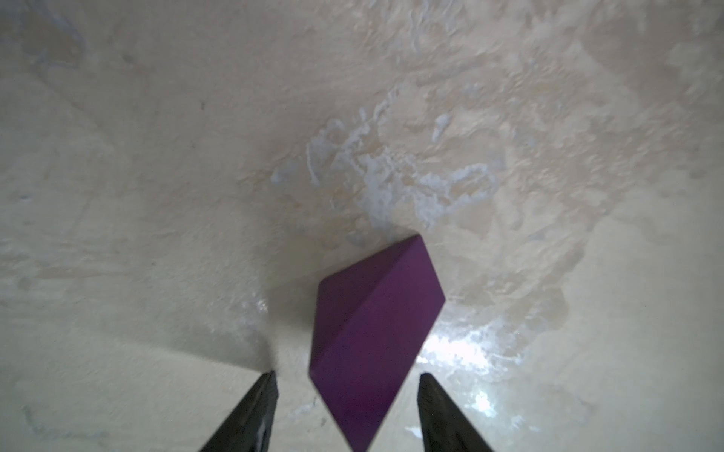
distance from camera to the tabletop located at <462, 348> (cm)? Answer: About 10.4 centimetres.
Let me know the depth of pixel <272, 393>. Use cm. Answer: About 8.7 centimetres.
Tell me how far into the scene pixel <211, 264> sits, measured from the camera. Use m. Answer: About 0.094 metres.
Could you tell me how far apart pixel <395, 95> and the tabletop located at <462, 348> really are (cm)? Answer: About 9.6 centimetres.
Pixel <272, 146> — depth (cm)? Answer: About 8.5 centimetres.
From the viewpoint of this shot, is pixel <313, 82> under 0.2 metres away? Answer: Yes.
